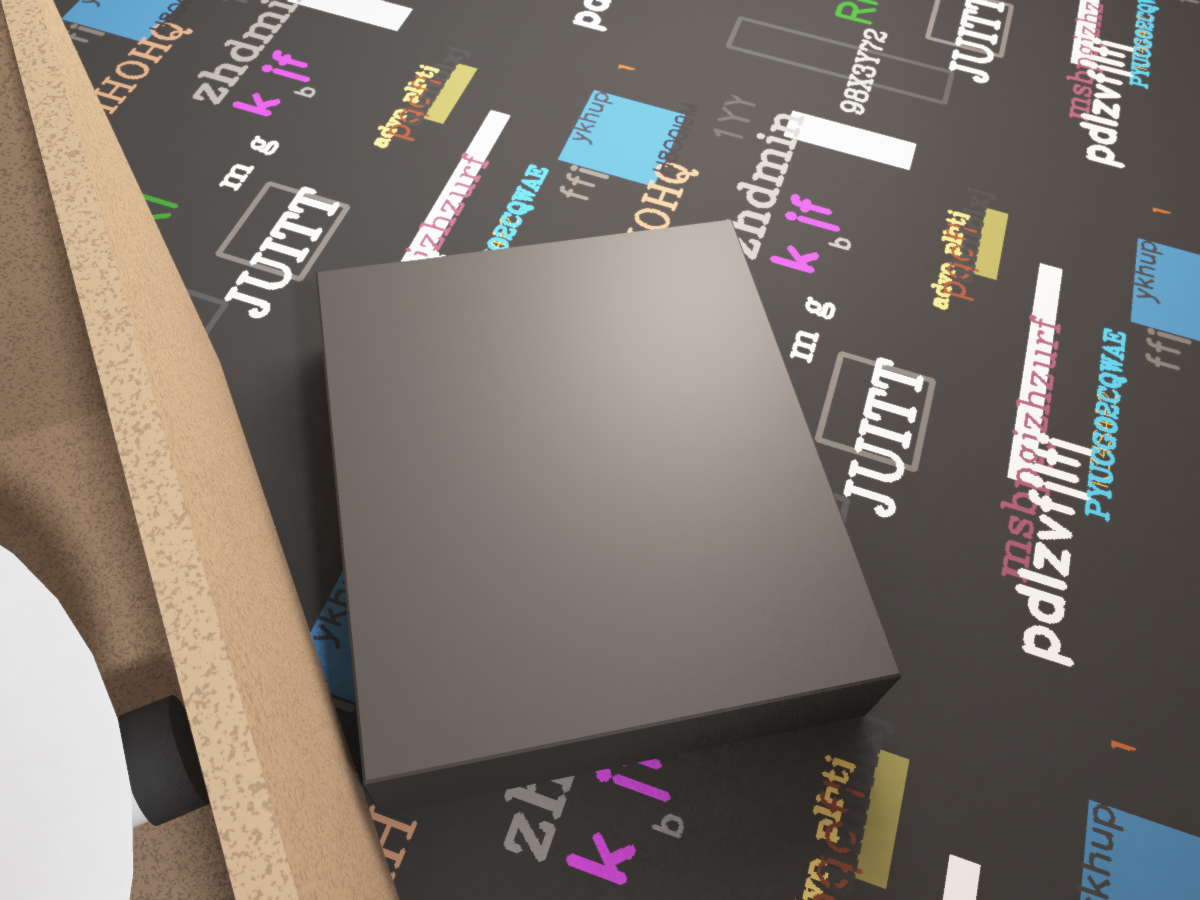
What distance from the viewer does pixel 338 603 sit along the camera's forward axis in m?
0.329

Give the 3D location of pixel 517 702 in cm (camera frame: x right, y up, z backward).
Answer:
(-2.2, -6.8, -27.5)

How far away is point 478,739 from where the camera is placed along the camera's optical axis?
270 mm

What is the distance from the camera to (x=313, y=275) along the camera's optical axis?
0.398 m

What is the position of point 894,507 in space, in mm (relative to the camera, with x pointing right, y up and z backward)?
(103, -20, -358)

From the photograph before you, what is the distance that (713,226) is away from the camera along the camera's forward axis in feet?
1.208

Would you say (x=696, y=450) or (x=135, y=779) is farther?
(x=696, y=450)

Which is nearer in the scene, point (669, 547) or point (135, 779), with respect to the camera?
point (135, 779)

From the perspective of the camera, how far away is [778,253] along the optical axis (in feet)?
1.365

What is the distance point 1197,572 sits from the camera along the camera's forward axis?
350 millimetres

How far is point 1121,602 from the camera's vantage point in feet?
1.125

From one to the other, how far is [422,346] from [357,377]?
2.4cm

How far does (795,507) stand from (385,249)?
0.200 m

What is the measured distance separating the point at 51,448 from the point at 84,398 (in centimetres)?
2.0

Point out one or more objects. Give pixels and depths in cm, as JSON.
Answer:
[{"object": "box", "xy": [581, 515], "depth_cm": 30.5}]

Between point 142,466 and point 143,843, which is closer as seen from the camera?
point 142,466

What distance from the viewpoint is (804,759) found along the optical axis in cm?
31.1

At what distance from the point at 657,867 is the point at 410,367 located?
17.0cm
